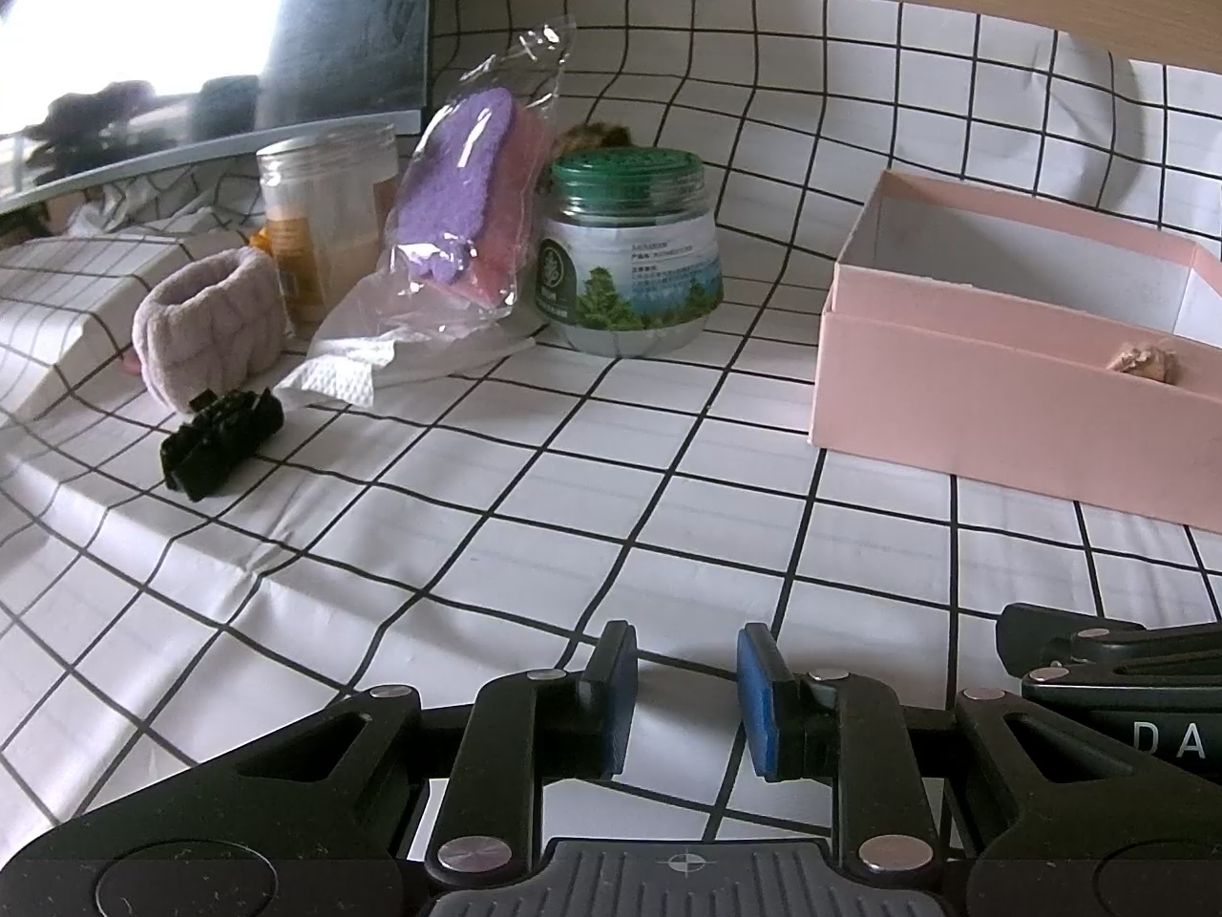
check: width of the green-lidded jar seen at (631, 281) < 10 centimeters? yes
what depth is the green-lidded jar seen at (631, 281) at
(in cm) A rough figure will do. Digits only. 30
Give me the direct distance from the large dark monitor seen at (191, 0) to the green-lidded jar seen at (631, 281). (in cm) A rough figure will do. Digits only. 43
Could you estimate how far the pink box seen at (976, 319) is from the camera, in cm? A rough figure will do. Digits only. 22
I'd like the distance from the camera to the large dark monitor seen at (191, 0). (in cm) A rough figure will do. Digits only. 34
